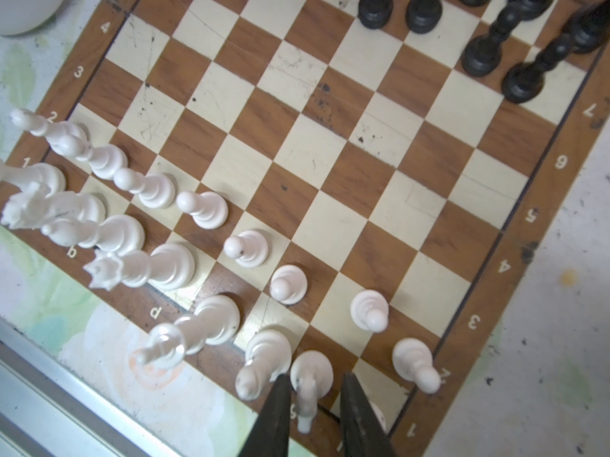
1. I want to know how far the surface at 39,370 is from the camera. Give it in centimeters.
14.5 cm
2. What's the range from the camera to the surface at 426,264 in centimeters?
11.0 cm
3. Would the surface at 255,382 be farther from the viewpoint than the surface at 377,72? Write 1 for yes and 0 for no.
0
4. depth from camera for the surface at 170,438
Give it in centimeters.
13.0 cm
